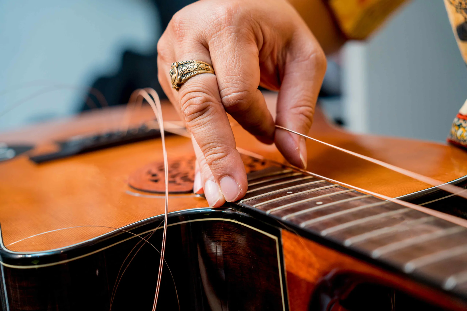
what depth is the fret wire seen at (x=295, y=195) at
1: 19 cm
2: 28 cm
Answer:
1
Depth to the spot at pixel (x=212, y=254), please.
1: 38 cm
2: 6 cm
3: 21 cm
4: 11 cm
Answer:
3
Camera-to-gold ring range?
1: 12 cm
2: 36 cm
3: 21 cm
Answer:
3
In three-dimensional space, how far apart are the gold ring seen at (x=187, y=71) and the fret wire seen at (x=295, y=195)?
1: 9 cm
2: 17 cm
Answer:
1
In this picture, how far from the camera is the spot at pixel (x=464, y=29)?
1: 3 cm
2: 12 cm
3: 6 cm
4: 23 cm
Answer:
4
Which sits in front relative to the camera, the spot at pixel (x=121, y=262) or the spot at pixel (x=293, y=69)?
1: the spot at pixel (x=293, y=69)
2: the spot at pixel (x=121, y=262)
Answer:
2
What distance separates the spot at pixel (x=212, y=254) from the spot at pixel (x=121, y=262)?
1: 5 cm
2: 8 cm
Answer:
1
